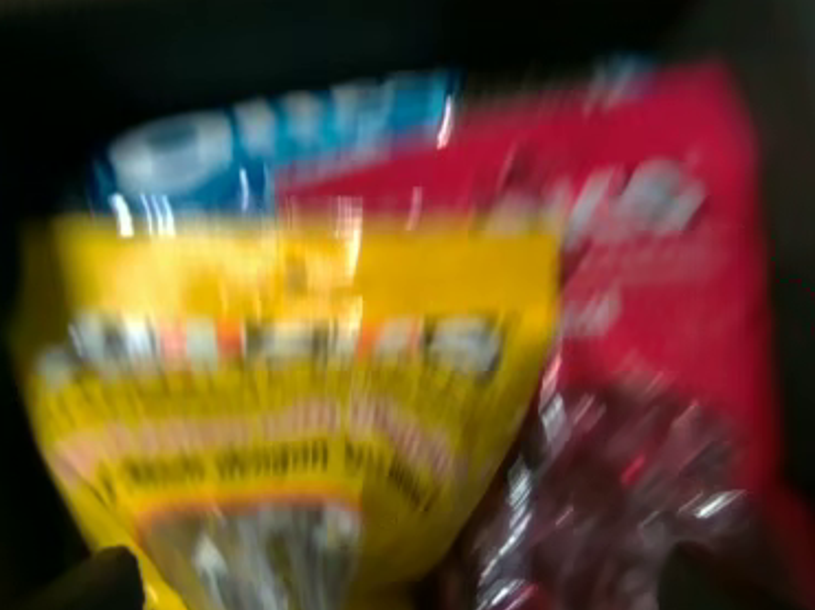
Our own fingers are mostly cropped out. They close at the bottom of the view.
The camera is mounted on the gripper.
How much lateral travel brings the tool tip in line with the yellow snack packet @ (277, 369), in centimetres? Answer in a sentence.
Relative to the jaws, the side-to-side position of the yellow snack packet @ (277, 369) is 2.0 cm to the left.
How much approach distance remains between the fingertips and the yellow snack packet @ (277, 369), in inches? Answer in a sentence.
To be level with the yellow snack packet @ (277, 369), the gripper must still advance 1.6 in.
